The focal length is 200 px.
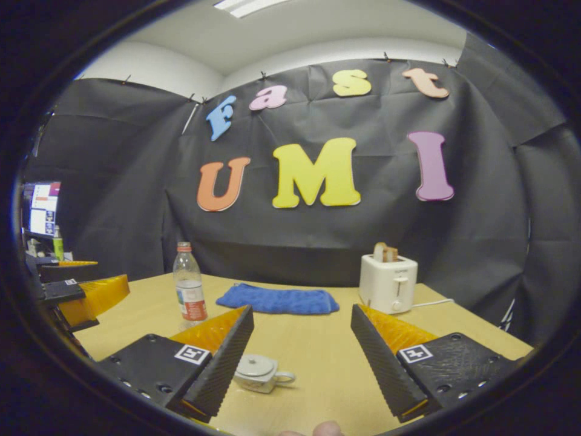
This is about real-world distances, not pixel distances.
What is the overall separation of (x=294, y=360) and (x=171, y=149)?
1563mm

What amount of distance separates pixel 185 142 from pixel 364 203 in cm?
131.8

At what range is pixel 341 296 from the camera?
62.7cm

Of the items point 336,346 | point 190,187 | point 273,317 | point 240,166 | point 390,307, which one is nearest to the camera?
point 336,346

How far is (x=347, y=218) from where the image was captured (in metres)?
0.720

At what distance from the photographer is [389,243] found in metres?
0.657

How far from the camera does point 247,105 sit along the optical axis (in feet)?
3.532

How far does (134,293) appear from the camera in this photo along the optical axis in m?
0.495

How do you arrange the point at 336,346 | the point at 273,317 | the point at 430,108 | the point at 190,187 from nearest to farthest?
1. the point at 336,346
2. the point at 273,317
3. the point at 430,108
4. the point at 190,187

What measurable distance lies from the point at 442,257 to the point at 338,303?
44.7cm

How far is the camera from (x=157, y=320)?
35.1 cm

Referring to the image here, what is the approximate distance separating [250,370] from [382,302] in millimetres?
382

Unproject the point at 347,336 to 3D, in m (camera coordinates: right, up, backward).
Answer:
(0.122, -0.288, -0.347)

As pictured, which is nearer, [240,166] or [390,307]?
[390,307]

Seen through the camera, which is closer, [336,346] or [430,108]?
[336,346]

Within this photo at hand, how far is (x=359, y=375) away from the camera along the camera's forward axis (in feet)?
0.663

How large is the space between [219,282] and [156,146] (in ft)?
3.879

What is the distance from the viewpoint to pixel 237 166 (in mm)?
991

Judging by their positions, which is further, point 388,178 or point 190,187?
point 190,187

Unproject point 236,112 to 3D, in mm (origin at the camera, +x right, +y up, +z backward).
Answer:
(-356, 790, -1107)

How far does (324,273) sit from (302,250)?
135 mm

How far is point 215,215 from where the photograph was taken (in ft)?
3.256

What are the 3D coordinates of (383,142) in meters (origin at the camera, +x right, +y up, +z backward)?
(0.364, 0.353, -0.687)
